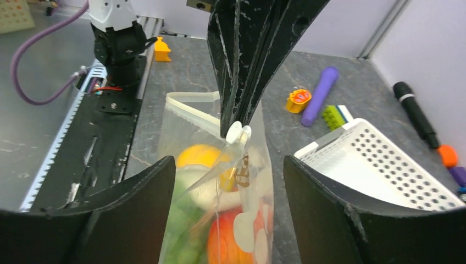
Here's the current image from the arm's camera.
Question: quick check: the bag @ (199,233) left or right of the tool tip
1. left 2. right
Answer: 1

